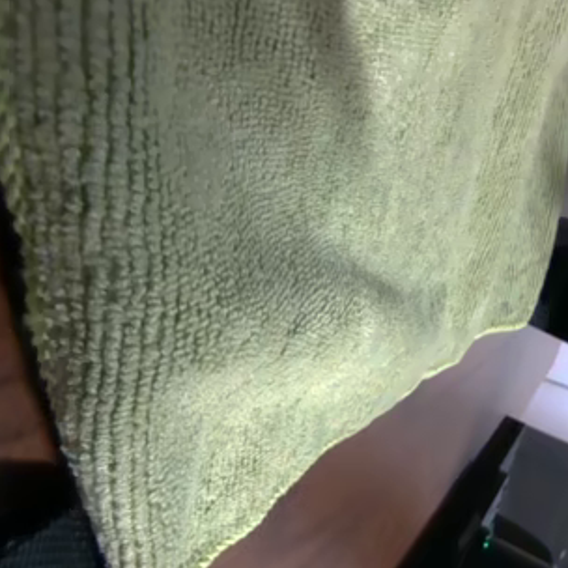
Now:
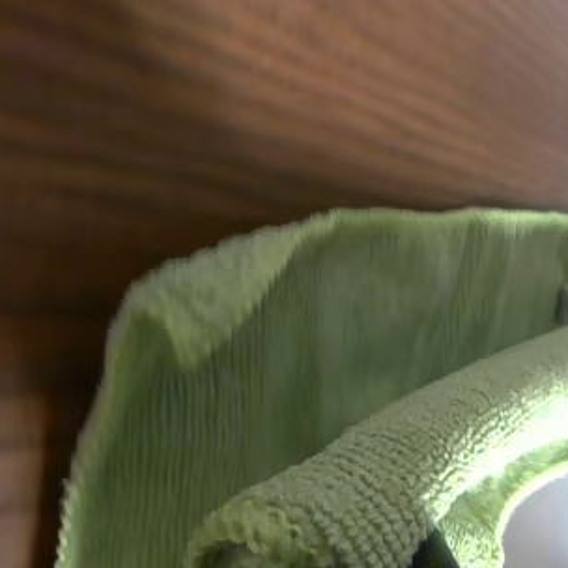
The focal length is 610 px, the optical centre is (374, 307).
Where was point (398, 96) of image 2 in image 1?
out of view
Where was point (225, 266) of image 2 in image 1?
out of view
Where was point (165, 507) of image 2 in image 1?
out of view
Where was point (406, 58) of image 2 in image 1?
out of view
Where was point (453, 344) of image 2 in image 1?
out of view
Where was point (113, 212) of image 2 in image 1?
out of view
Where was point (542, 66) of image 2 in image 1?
out of view
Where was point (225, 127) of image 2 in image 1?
out of view
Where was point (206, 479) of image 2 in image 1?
out of view
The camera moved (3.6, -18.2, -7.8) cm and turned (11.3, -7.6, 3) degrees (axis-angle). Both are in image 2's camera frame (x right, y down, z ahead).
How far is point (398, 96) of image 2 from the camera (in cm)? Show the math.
In image 1: out of view, so can't triangulate
Estimated depth ≈ 16.7 cm
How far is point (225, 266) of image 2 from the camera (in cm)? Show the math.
In image 1: out of view, so can't triangulate
Estimated depth ≈ 12.4 cm
